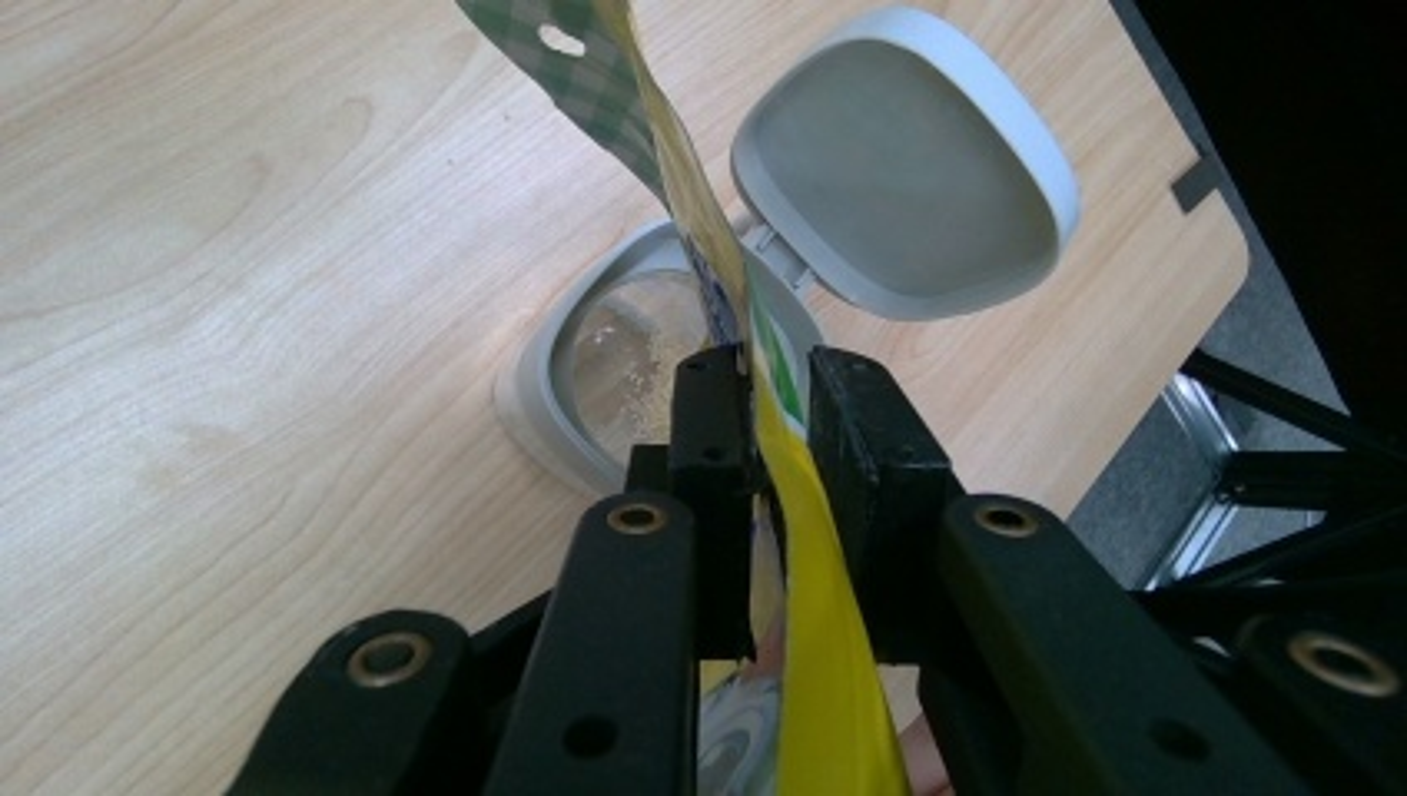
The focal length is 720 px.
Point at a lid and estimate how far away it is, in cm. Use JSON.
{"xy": [900, 167], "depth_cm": 16.2}
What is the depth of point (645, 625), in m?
0.061
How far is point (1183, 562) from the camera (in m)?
1.359
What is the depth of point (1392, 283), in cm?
108.0
